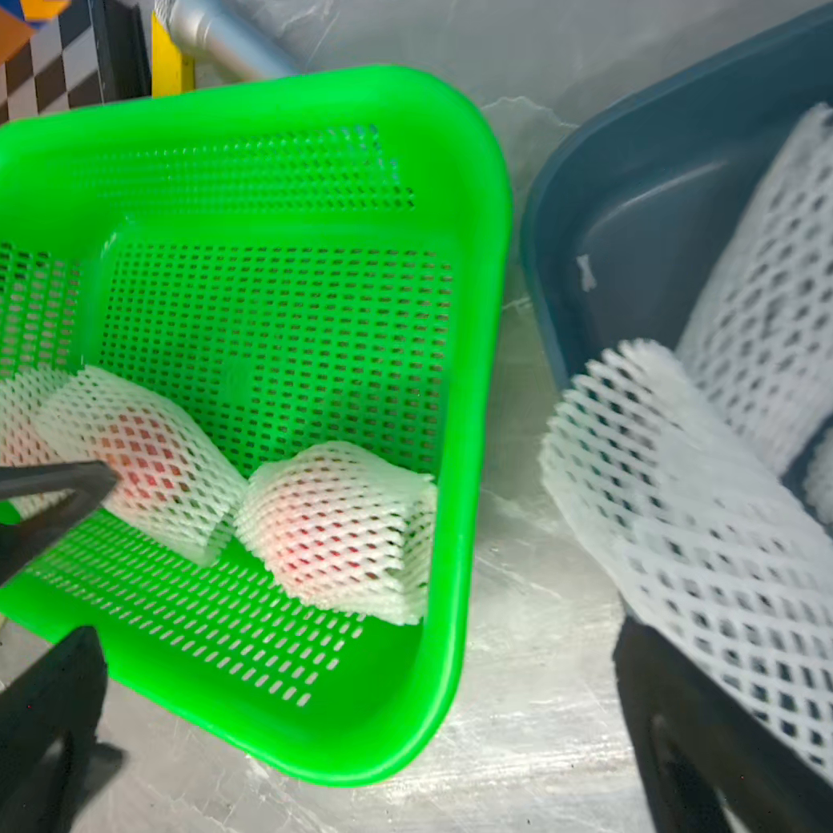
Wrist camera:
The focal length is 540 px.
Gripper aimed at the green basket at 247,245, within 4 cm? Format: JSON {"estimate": false}
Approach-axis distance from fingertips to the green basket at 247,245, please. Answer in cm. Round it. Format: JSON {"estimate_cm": 29}
